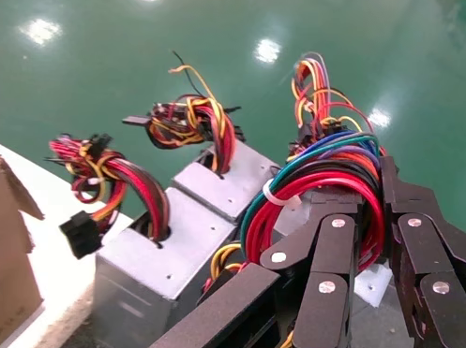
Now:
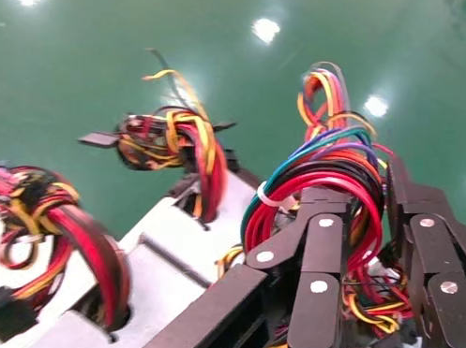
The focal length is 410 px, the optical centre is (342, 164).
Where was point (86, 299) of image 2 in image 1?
[139, 221]
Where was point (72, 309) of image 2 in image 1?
[130, 227]
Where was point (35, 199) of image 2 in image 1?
[98, 153]
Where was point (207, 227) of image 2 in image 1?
[222, 177]
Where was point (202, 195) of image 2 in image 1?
[217, 154]
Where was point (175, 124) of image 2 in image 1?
[193, 107]
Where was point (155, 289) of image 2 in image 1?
[185, 217]
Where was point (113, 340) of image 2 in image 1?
[160, 247]
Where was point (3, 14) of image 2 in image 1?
[24, 47]
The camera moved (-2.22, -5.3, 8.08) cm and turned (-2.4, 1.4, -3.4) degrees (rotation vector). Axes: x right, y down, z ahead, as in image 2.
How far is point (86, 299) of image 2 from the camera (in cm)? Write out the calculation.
Match in image 1: (139, 221)
Lens distortion: small
Without the rotation = (139, 221) rotated by (2.4, -1.4, 3.4) degrees = (125, 192)
Disparity in y = 192 − 299 = -107 px
Pixels from centre = 192 − 164 = 28 px
Depth = (focal length × move down − pixels from centre × move ahead) / disparity = (410 × (-5.3) − 28 × 8.08) / (-107) = (-2173 − 226.24) / (-107) = -2399.24 / (-107) = 22.4 cm
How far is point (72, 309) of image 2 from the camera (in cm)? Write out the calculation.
Match in image 1: (130, 227)
Lens distortion: small
Without the rotation = (130, 227) rotated by (2.4, -1.4, 3.4) degrees = (115, 197)
Disparity in y = 197 − 309 = -112 px
Pixels from centre = 197 − 164 = 33 px
Depth = (focal length × move down − pixels from centre × move ahead) / disparity = (410 × (-5.3) − 33 × 8.08) / (-112) = (-2173 − 266.64) / (-112) = -2439.64 / (-112) = 21.8 cm
